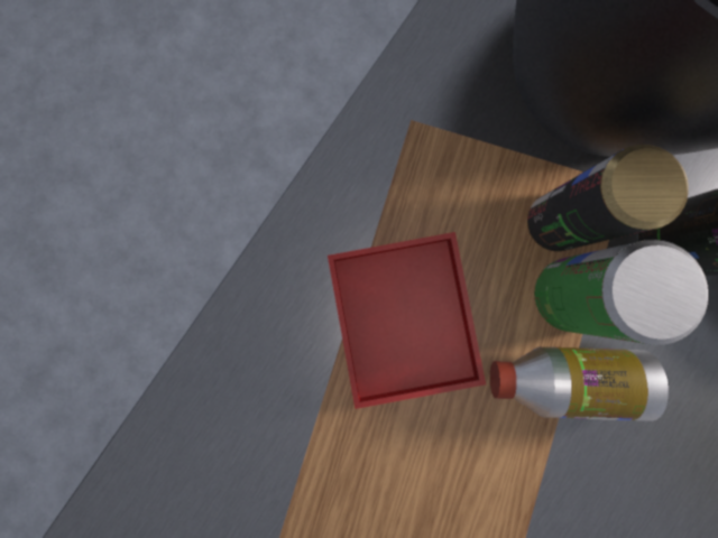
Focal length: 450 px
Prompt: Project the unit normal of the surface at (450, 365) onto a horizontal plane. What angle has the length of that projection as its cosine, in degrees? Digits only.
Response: 90

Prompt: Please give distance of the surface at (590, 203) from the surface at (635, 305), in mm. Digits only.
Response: 70

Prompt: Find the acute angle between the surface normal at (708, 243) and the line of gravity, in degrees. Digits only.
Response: 90

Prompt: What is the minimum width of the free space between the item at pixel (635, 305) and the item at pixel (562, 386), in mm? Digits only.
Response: 11

